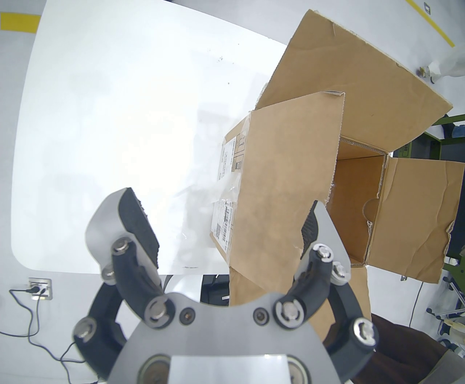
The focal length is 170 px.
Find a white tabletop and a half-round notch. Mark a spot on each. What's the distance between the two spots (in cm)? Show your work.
White tabletop: pixel (120, 127), depth ≈ 34.4 cm
Half-round notch: pixel (369, 211), depth ≈ 35.2 cm
Difference across the image ≈ 54.3 cm
Depth difference = 35.2 − 34.4 = 0.8 cm
Distance = √(difference across the image² + depth difference²) = √(54.3² + 0.8²) = 54.3 cm
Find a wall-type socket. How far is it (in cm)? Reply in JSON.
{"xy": [42, 286], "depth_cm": 81.4}
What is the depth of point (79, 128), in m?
0.324
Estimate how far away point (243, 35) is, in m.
0.391
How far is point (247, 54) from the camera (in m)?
0.399
